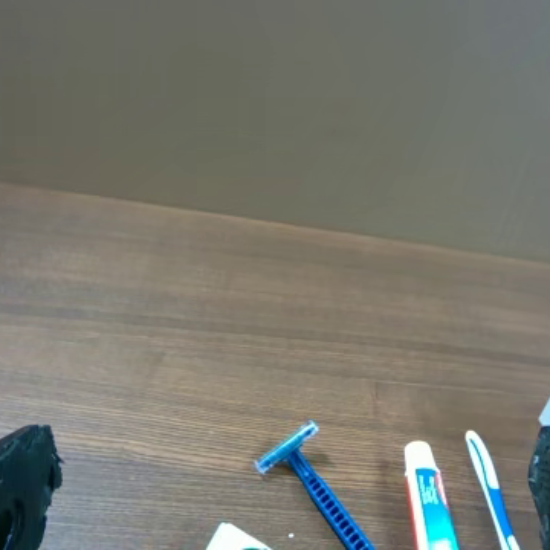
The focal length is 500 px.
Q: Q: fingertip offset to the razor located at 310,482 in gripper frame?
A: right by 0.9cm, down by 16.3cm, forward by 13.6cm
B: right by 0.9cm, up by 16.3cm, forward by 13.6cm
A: A: right by 0.9cm, down by 16.3cm, forward by 13.6cm
